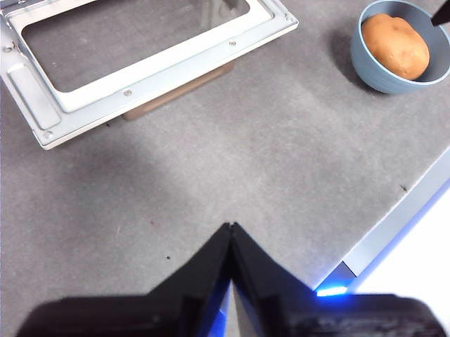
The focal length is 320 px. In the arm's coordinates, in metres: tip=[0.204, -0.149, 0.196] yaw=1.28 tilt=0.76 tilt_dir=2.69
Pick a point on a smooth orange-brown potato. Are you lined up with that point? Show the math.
Smooth orange-brown potato: at (392, 41)
Spot straight below the gripper: (202, 278)
Error right in the picture ≈ 0.208 m
Error up in the picture ≈ 0.254 m
Picture right, in the arm's axes = (cos(yaw), sin(yaw)) = (cos(1.28), sin(1.28)) = (0.287, 0.958)
Picture up, in the arm's axes = (-sin(yaw), cos(yaw)) = (-0.958, 0.287)
Move = error right × picture right + error up × picture up = 0.208 × (0.287, 0.958) + 0.254 × (-0.958, 0.287) = (-0.184, 0.272) m
Target = tip + move = (0.204, -0.149) + (-0.184, 0.272) = (0.020, 0.123) m
Distance to move = √((-0.184)² + 0.272²) = 0.328 m
Lined up (within 0.02 m)? 0.328 ≥ 0.02, so no
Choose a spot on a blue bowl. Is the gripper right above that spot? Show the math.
Blue bowl: at (370, 70)
Spot straight below the gripper: (202, 278)
Error right in the picture ≈ 0.184 m
Error up in the picture ≈ 0.223 m
Picture right, in the arm's axes = (cos(yaw), sin(yaw)) = (cos(1.28), sin(1.28)) = (0.287, 0.958)
Picture up, in the arm's axes = (-sin(yaw), cos(yaw)) = (-0.958, 0.287)
Move = error right × picture right + error up × picture up = 0.184 × (0.287, 0.958) + 0.223 × (-0.958, 0.287) = (-0.161, 0.240) m
Target = tip + move = (0.204, -0.149) + (-0.161, 0.240) = (0.043, 0.091) m
Distance to move = √((-0.161)² + 0.240²) = 0.289 m
Lined up (within 0.02 m)? 0.289 ≥ 0.02, so no
